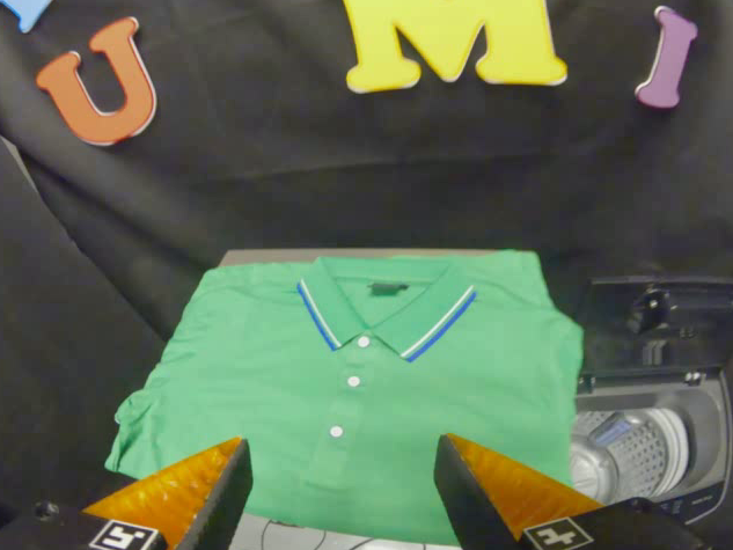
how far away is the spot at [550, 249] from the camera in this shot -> about 32.6 in
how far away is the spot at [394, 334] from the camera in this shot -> about 12.2 in
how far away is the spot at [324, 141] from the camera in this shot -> about 25.3 in
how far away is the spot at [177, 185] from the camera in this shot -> about 28.7 in
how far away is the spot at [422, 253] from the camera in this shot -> about 16.9 in
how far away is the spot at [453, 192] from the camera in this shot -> about 28.3 in
